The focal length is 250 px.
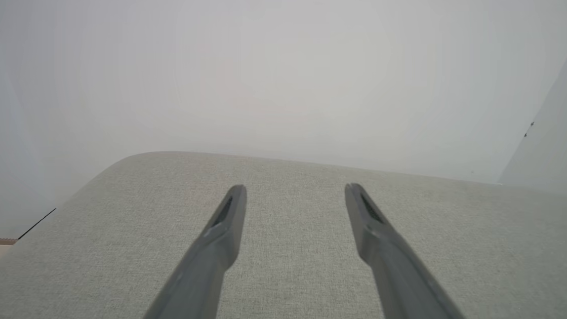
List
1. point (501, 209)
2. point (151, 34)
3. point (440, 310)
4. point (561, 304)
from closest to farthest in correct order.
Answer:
point (440, 310), point (561, 304), point (501, 209), point (151, 34)

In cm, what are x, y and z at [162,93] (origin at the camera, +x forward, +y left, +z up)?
(56.4, 27.1, 15.0)

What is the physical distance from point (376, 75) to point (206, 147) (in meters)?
0.449

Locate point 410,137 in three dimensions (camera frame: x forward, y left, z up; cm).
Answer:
(64.4, -34.5, 5.9)

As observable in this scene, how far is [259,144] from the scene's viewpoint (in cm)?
63.6

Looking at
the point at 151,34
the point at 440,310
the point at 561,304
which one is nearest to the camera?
the point at 440,310

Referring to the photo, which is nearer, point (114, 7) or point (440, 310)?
point (440, 310)

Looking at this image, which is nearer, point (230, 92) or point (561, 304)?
point (561, 304)

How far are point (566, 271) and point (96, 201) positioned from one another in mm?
626

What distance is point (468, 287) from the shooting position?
24.8 centimetres

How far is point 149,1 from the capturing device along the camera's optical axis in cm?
46.9

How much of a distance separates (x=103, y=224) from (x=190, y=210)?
102mm

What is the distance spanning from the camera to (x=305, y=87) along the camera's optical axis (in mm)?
566

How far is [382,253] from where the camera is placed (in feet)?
0.223

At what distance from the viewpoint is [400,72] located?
55.4 centimetres

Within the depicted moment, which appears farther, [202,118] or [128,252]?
[202,118]

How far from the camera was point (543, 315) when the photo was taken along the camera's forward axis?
0.734 ft

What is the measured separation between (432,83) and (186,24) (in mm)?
568

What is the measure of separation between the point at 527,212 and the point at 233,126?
0.603 metres

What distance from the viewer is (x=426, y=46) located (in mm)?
526

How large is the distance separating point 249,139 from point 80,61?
1.291 feet

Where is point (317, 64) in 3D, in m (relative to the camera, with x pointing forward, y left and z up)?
(0.540, -0.077, 0.212)

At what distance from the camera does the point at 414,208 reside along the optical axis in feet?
1.199
